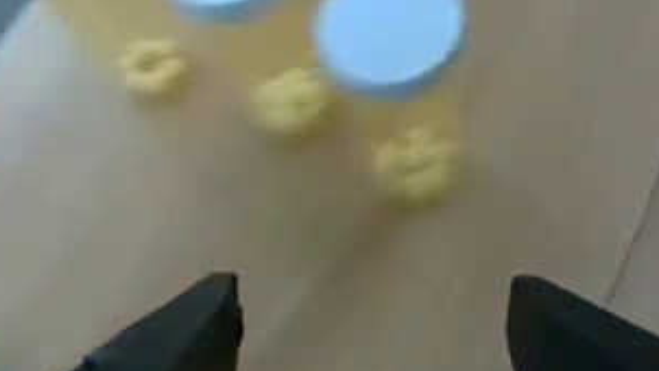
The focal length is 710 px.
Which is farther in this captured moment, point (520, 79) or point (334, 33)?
point (520, 79)

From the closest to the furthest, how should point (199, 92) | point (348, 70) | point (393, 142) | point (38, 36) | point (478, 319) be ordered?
point (348, 70) → point (478, 319) → point (393, 142) → point (199, 92) → point (38, 36)

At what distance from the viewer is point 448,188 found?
0.573 ft

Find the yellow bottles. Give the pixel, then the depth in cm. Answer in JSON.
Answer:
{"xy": [385, 62], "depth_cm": 12.1}

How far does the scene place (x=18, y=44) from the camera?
0.221 m

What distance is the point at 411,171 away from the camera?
0.578ft

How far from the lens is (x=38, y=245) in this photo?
190 mm

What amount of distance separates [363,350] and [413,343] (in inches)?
0.46

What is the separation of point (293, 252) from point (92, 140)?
7.0cm

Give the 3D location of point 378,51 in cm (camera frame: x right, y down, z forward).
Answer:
(0.8, -2.3, 12.2)

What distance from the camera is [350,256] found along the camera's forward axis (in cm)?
17.2

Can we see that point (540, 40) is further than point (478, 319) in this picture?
Yes

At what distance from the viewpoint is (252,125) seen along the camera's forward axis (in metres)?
0.193

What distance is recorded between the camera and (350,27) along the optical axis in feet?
0.412

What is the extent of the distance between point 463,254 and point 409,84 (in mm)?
61

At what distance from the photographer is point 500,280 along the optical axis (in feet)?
0.534

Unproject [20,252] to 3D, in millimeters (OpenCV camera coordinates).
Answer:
(-84, 18, 190)

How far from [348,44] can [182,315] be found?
0.059 meters
